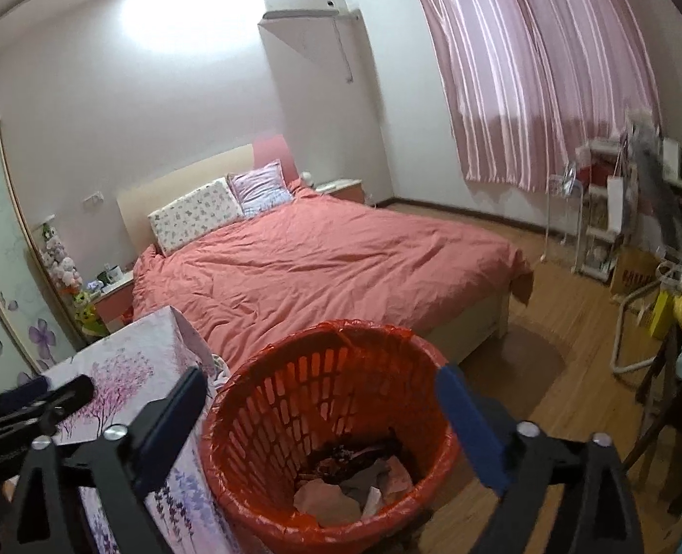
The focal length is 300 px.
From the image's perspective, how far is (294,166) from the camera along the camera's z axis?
243.7 cm

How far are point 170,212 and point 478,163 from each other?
7.854 feet

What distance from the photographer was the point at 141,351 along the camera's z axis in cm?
41.2

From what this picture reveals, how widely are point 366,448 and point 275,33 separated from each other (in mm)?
3062

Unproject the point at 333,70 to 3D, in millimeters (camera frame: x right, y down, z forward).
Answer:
(-44, -2033, 2463)

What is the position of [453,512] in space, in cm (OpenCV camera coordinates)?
(33.8, 66.9, 62.4)

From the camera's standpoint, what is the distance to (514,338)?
115.4 centimetres

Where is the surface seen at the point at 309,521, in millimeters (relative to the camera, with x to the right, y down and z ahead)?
(-22, 197, 184)

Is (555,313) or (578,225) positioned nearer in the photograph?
(555,313)

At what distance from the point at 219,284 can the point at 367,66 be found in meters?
2.742

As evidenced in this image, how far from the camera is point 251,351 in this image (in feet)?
2.476

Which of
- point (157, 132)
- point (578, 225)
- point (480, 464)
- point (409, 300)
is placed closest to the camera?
point (480, 464)

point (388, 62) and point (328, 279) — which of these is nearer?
point (328, 279)

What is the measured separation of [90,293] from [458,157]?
316.0 cm

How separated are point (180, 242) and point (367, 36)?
2.684m

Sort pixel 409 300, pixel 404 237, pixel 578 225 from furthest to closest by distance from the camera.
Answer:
pixel 578 225
pixel 404 237
pixel 409 300

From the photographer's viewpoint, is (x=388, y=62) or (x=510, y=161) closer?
(x=510, y=161)

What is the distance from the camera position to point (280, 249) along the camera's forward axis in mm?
1457

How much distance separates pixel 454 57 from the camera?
1794 millimetres

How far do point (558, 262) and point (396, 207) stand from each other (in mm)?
1874

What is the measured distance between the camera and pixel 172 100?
181.3cm

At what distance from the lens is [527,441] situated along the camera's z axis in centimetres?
7.0

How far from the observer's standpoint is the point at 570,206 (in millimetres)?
1604
